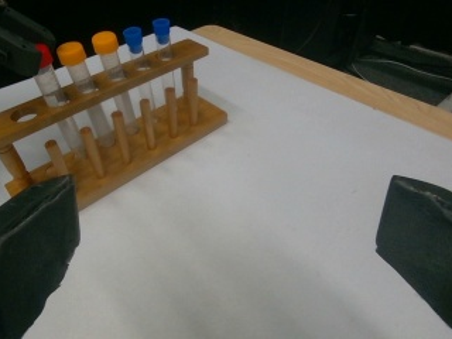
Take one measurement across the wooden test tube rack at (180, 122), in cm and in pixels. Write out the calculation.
Actual span ≈ 19.7 cm
Edges: (10, 172), (198, 97)
Apparent span = √((198 - 10)² + (172 - 97)²) = 202 px
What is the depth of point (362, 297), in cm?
22.3
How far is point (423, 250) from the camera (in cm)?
7.2
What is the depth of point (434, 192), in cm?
7.1
